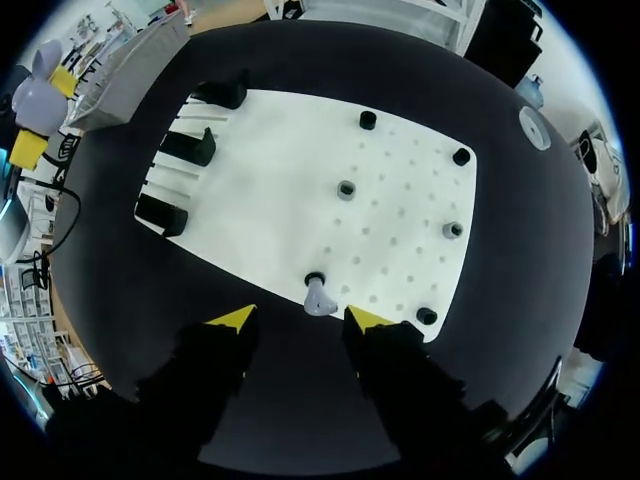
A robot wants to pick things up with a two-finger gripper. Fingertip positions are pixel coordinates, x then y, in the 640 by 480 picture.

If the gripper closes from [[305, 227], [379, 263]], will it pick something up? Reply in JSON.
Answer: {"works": false, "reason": "misses"}

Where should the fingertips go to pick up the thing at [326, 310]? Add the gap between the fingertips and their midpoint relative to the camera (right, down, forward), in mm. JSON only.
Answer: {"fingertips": [[293, 304], [344, 276]], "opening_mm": 37, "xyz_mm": [7, 36, 128]}

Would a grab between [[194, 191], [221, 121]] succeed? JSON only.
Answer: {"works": true}

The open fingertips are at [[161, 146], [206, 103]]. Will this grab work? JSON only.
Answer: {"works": false, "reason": "misses"}

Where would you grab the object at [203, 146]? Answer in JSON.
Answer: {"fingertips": [[171, 176], [224, 128]]}

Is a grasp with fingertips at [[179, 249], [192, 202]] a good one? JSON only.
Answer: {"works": true}

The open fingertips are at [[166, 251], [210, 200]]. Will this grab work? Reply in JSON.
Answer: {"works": true}

